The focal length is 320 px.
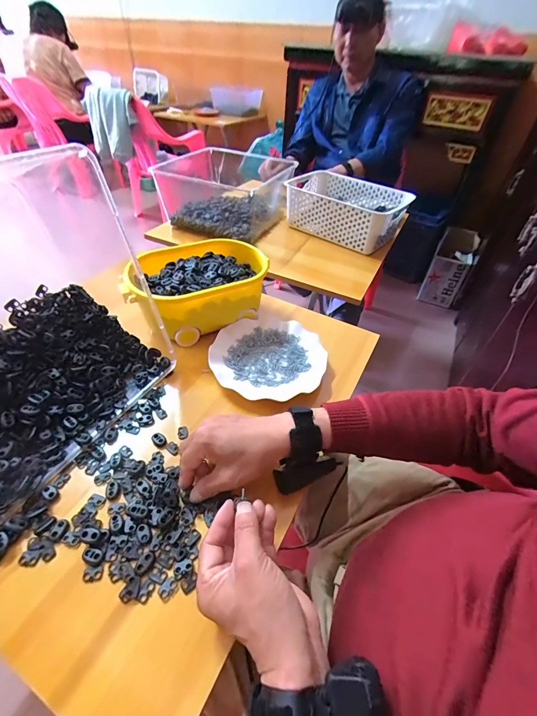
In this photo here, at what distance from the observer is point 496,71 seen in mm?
1239

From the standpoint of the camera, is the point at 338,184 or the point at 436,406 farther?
the point at 338,184

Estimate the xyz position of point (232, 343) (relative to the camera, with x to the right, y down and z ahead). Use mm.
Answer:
(-61, -25, 545)

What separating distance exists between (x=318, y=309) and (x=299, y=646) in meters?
1.11

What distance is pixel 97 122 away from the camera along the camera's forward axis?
1.67 m

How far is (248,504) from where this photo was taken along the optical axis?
317mm

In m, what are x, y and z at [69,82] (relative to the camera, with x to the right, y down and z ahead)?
(-1.219, -1.691, 1.966)

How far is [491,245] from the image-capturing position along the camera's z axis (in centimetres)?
135.9

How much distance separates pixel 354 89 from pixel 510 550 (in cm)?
164.2

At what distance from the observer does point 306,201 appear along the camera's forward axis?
0.85 meters

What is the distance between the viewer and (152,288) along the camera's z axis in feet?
1.75

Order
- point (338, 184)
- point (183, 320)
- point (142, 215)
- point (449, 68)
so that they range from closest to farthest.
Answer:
point (183, 320)
point (338, 184)
point (449, 68)
point (142, 215)

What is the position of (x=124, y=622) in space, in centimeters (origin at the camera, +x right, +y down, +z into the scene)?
(-13.1, 24.2, 29.3)

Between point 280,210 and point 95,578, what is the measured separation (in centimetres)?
96.6

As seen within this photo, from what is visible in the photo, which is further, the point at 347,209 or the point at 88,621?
the point at 347,209

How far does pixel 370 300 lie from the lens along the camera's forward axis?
1540 millimetres

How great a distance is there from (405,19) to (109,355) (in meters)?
2.20

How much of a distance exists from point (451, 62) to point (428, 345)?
45.87 inches

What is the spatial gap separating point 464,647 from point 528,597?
2.07 inches

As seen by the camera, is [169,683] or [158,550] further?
[158,550]

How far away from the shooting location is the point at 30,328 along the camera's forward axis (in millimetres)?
430

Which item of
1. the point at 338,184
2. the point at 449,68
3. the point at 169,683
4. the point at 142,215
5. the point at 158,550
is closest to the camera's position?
the point at 169,683

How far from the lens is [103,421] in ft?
1.40
